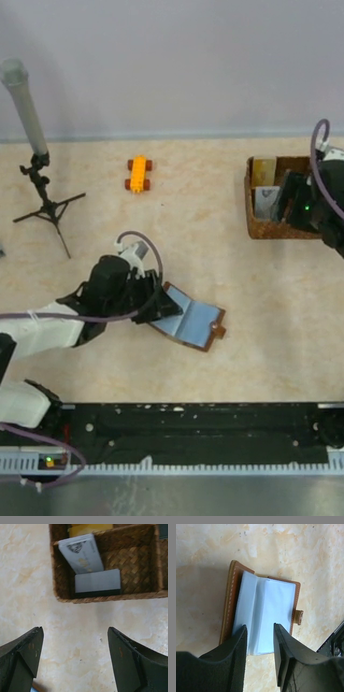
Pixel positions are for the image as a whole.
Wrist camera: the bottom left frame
Question: The credit cards at column 97, row 581, left or right of the fingertips, and how much, in cm? Tell me briefly.
Answer: Looks like 4.1 cm to the right.

Question: Need the left-right offset of the brown woven basket at column 139, row 595 wrt the fingertips. (Unit: cm) Tell me briefly.
Answer: 8.7 cm to the right.

Question: I need to center on the silver-grey card at column 81, row 554. Shift left or right? Tell me briefly.
Answer: Right, no doubt.

Question: How deep is the brown woven basket at column 139, row 595 relative to the fingertips, in the gripper's pointing direction, in cm? Tell me briefly.
Answer: About 6.3 cm.

Question: How far in front of the tool tip does the silver-grey card at column 81, row 554 sit along the tool axis, ignoring sideways offset, in cm? Tell me briefly.
Answer: Roughly 14.1 cm ahead of the tips.

